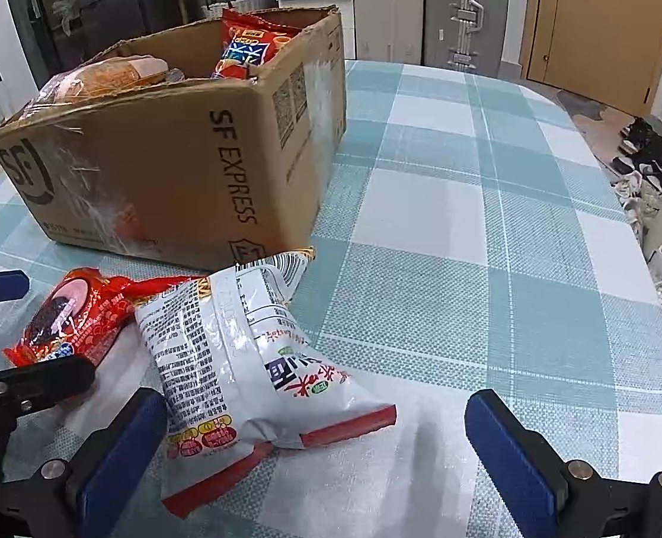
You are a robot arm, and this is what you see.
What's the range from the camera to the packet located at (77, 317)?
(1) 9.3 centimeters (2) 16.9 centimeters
(2) 16.9 centimeters
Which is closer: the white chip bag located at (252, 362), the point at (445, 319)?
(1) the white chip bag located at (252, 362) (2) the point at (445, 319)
(1) the white chip bag located at (252, 362)
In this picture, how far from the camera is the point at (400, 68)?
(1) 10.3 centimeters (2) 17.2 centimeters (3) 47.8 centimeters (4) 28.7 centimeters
(3) 47.8 centimeters
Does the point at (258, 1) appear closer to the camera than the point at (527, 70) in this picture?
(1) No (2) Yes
(2) Yes
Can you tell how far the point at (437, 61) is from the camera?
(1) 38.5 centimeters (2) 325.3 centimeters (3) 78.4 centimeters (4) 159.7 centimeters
(4) 159.7 centimeters
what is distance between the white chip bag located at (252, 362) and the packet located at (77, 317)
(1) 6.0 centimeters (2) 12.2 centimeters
(2) 12.2 centimeters
